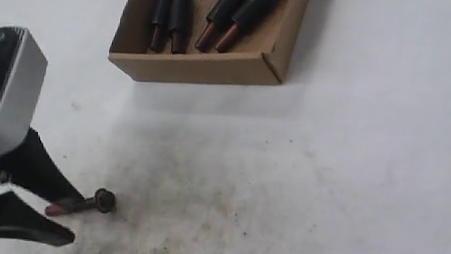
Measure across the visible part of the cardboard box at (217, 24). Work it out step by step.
Actual span ≈ 16.2 cm
Endpoints: (119, 24), (301, 24)
Span in pixels = 301 - 119 = 182 px
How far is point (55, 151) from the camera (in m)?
0.474
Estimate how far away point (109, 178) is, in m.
0.428
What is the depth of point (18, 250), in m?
0.445
